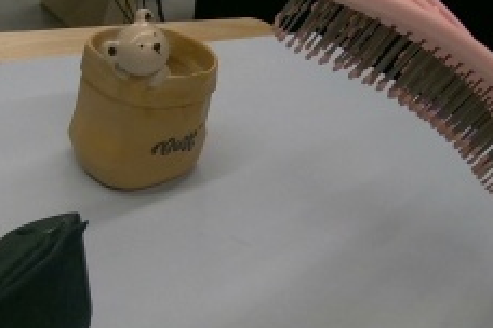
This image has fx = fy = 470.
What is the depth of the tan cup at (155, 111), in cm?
27.4
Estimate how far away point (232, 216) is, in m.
0.300
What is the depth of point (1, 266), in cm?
6.9
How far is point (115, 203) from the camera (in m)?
0.281
